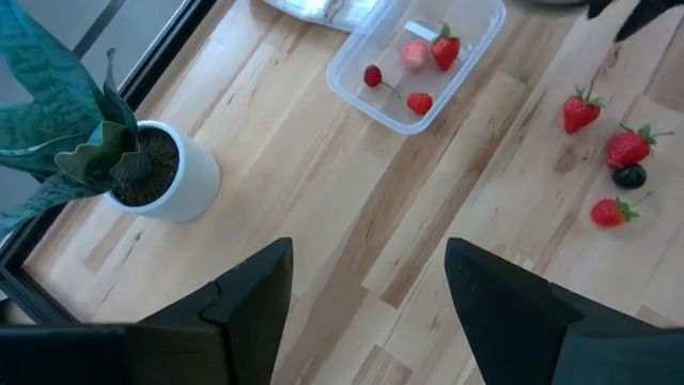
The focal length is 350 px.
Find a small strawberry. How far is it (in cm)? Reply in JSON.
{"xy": [445, 48], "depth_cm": 37.0}
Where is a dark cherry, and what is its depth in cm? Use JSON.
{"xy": [631, 174], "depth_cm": 32.5}
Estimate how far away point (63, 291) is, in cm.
41.2
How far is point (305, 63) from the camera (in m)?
0.42
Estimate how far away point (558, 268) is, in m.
0.34
